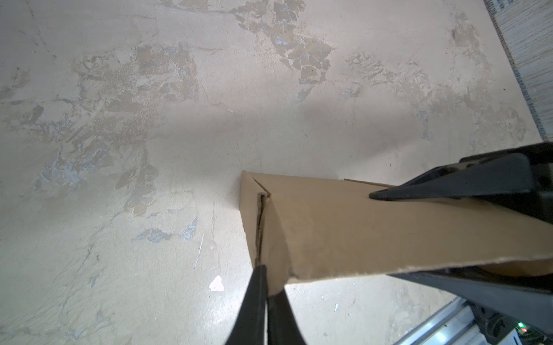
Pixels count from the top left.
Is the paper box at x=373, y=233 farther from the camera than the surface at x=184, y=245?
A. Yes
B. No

B. No

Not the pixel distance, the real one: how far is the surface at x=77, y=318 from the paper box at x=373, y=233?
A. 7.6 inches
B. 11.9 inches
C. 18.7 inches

B. 11.9 inches

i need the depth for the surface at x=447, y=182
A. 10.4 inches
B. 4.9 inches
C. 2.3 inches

B. 4.9 inches

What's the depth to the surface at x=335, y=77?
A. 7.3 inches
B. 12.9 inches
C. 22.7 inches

B. 12.9 inches

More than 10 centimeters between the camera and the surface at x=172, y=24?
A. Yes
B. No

A. Yes

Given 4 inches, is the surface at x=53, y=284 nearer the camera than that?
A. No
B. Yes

A. No

